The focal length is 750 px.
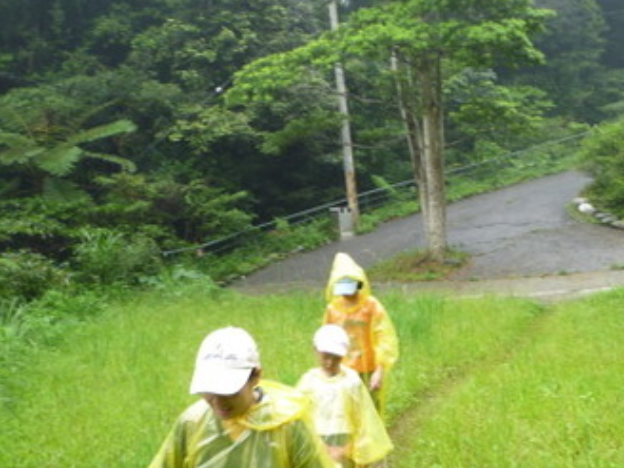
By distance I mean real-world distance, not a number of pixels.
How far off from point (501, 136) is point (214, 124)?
13.8 m

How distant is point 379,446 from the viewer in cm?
435

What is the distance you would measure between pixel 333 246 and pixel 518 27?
28.0 ft

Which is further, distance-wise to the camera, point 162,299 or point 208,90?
point 208,90

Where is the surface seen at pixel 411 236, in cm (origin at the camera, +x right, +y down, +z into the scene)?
(266, 7, 1959)

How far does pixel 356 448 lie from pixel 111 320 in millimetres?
7437

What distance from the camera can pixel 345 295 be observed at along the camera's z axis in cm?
537

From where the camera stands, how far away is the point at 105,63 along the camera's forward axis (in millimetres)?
22859

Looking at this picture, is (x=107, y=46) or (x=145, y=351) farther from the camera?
(x=107, y=46)

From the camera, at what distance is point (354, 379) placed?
436 cm

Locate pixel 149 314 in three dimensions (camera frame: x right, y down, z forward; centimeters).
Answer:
(-245, 122, 1152)

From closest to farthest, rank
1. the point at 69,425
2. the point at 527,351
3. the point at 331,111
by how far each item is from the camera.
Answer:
1. the point at 69,425
2. the point at 527,351
3. the point at 331,111

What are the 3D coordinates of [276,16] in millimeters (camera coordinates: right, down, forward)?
(-1030, -6497, 22224)

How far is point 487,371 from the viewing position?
24.7 feet

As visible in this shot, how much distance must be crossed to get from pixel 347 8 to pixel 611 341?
22.5 meters

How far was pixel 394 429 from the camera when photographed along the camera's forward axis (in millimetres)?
6434

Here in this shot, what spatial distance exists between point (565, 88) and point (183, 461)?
1324 inches

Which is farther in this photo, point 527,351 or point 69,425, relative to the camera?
point 527,351

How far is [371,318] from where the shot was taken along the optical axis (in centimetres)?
545

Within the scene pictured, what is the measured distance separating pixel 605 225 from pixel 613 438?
1397cm

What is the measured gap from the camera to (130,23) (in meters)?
22.5

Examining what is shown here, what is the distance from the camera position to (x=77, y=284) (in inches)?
542

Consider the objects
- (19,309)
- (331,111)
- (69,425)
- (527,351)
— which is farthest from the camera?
(331,111)
